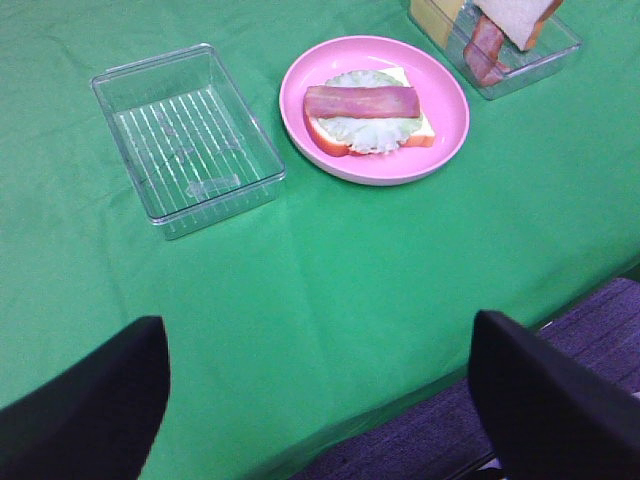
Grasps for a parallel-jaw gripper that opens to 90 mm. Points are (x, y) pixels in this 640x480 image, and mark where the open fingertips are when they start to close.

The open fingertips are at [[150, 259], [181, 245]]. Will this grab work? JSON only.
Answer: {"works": false, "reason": "slips"}

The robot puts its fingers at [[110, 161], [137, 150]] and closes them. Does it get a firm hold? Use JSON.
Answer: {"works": true}

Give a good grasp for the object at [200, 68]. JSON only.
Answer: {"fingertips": [[113, 169], [142, 159]]}

